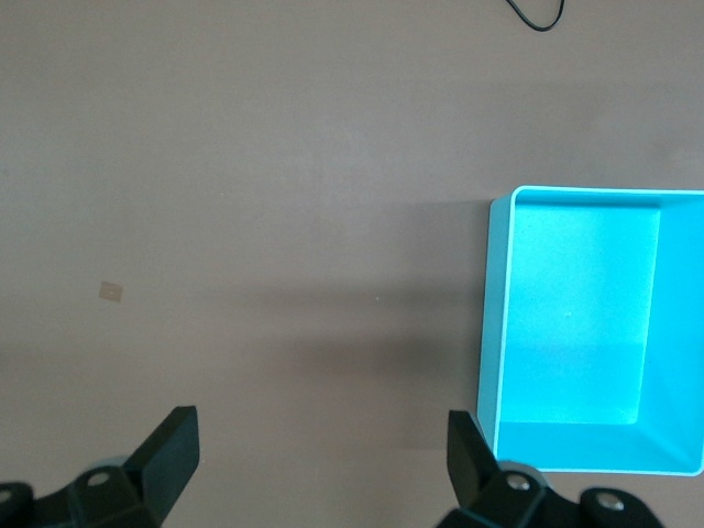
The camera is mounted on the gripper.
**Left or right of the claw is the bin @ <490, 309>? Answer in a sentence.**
From the hand's current position, the bin @ <490, 309> is to the right.

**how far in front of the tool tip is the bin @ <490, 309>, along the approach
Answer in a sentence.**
The along-axis distance from the fingertips to the bin @ <490, 309> works out to 36.4 cm.

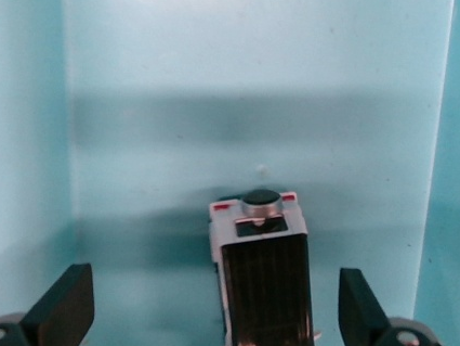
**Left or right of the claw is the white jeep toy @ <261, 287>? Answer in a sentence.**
From the hand's current position, the white jeep toy @ <261, 287> is to the right.

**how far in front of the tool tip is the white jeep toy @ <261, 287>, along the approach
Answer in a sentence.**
The along-axis distance from the fingertips to the white jeep toy @ <261, 287> works out to 4.0 cm.

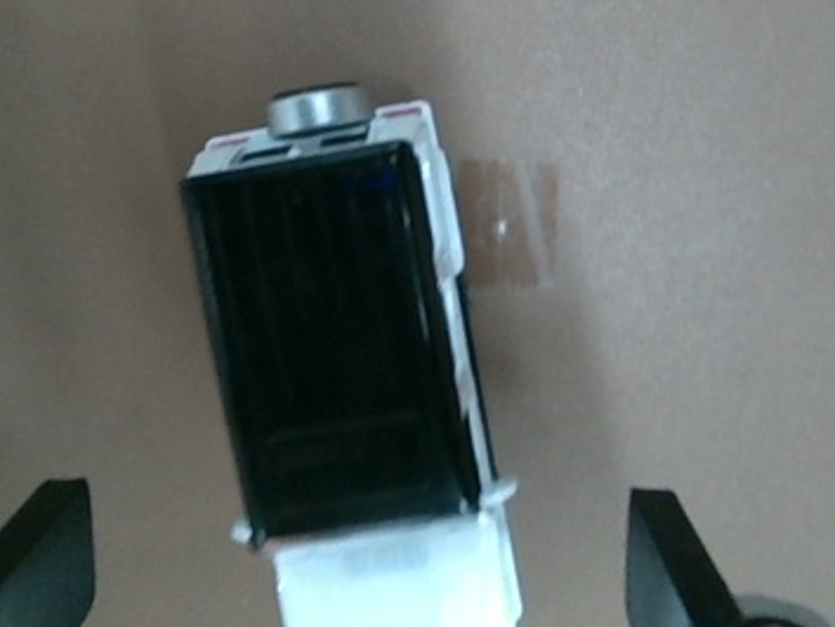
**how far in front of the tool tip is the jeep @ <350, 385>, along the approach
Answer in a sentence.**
The along-axis distance from the fingertips to the jeep @ <350, 385> works out to 0.5 cm.

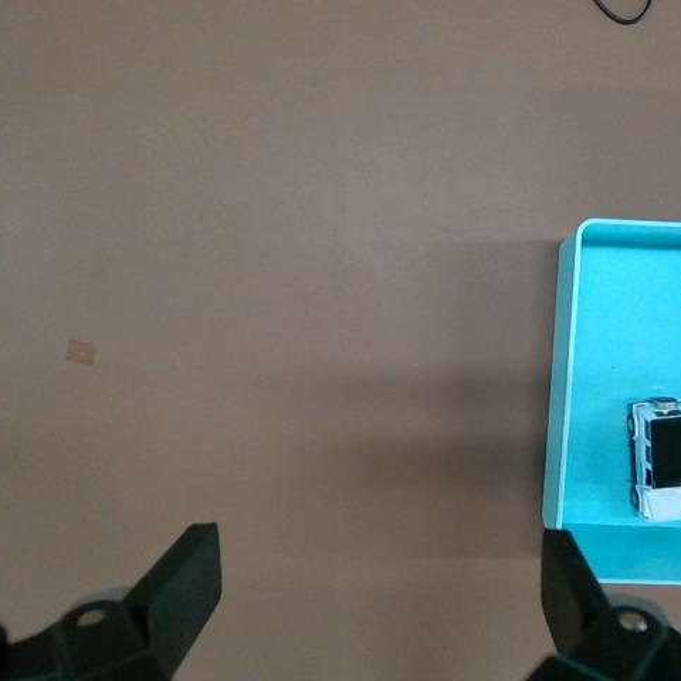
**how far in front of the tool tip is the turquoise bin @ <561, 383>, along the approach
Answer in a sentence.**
The along-axis distance from the fingertips to the turquoise bin @ <561, 383> works out to 33.6 cm.

